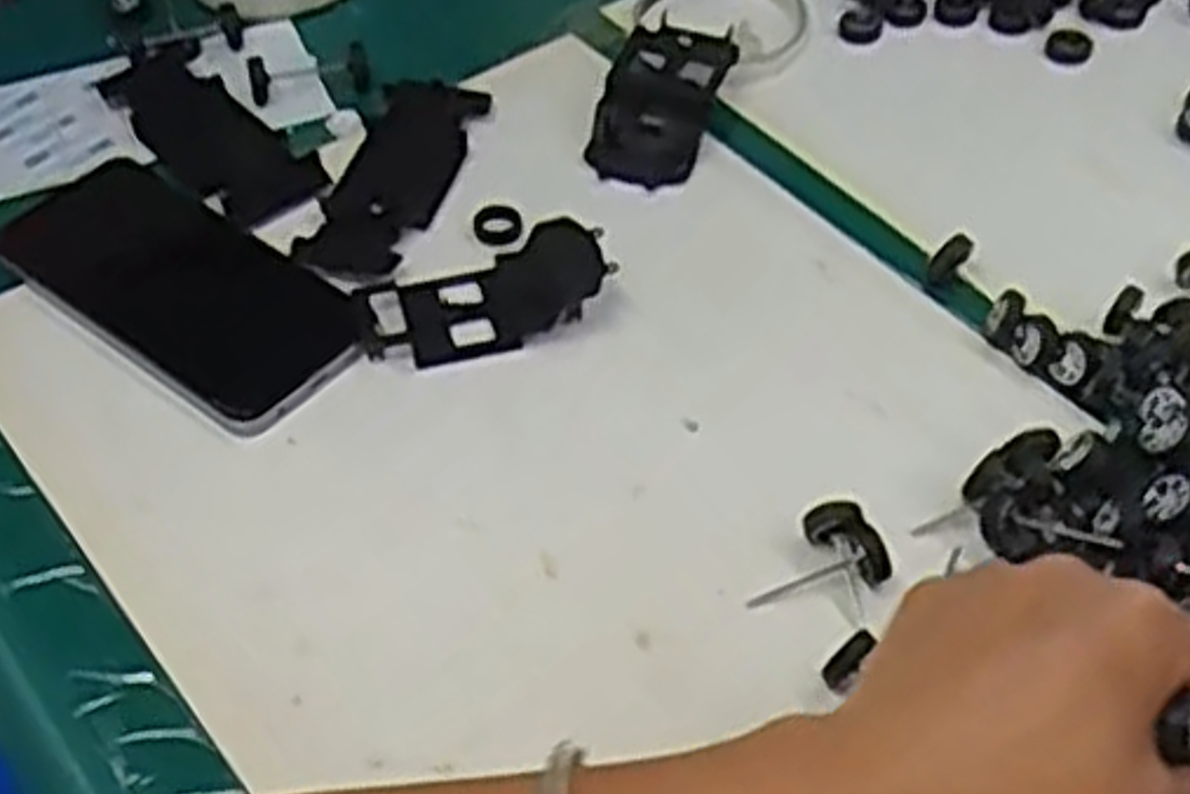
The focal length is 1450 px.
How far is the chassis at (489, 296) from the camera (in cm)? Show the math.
Edge pixels: (365, 347), (607, 258)
Real size ≈ 9.9 cm
Size in the image = √((607 − 365)² + (347 − 258)²) = 258 px
Depth = focal length × real size / size in the image = 1450 × 9.9 / 258 = 55.6 cm
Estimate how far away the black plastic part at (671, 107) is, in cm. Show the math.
Edge pixels: (690, 29), (627, 185)
Real size ≈ 7.3 cm
Size in the image = √((690 − 627)² + (185 − 29)²) = 168 px
Depth = focal length × real size / size in the image = 1450 × 7.3 / 168 = 63.0 cm
